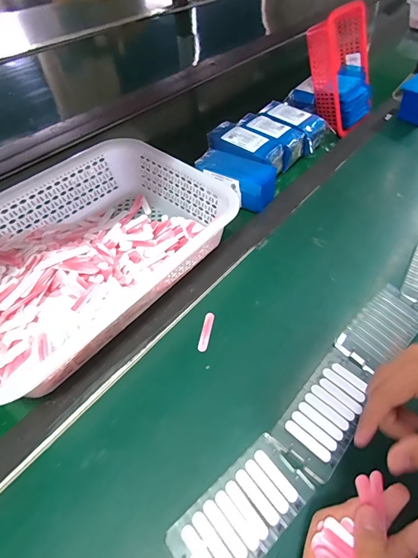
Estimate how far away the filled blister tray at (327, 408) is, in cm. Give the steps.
Opposite edges: (371, 373), (301, 471)
Actual size ≈ 12.8 cm
Size in pixels = sqrt((371 - 301)^2 + (471 - 373)^2) = 120 px
Focal length ≈ 350 px
Depth = focal length * actual size / size in pixels = 350 * 12.8 / 120 = 37.3 cm
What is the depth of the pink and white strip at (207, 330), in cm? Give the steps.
Opposite edges: (210, 312), (200, 352)
Actual size ≈ 5.1 cm
Size in pixels = sqrt((210 - 200)^2 + (352 - 312)^2) = 41 px
Depth = focal length * actual size / size in pixels = 350 * 5.1 / 41 = 43.5 cm
